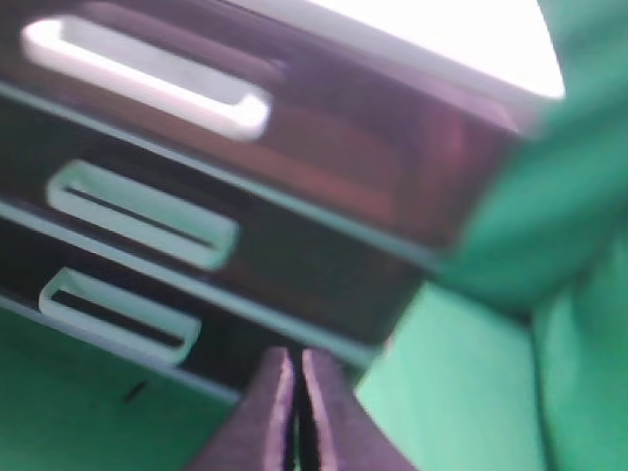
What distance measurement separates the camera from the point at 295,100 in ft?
0.922

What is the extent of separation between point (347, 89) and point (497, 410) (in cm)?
32.6

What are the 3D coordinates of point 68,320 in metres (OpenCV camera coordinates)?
(-0.164, 0.057, 0.383)

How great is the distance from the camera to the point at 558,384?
1.584 feet

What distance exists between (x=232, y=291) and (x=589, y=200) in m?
0.289

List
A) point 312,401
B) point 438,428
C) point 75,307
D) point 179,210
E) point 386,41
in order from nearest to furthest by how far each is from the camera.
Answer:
point 312,401 < point 386,41 < point 179,210 < point 75,307 < point 438,428

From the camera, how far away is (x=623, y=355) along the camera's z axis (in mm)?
425

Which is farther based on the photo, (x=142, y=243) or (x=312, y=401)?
(x=142, y=243)

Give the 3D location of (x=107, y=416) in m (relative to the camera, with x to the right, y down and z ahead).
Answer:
(-0.142, 0.124, 0.399)

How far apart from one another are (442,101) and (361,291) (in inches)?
4.89

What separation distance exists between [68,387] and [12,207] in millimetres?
133

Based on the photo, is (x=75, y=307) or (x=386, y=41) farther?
(x=75, y=307)

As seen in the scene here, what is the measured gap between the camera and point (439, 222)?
304 millimetres

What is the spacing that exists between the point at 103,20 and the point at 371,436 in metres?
0.262

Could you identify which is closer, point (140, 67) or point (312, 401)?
point (312, 401)

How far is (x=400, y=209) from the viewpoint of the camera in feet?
0.994

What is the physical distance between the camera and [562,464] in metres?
0.449

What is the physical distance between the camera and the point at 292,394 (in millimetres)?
97

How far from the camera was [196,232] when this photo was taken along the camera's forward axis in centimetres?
33.8

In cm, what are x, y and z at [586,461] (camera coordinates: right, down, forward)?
(19.7, 16.3, 43.1)

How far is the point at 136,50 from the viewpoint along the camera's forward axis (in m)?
0.284

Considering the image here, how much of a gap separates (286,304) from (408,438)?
165mm

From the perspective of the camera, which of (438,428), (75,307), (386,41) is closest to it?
(386,41)
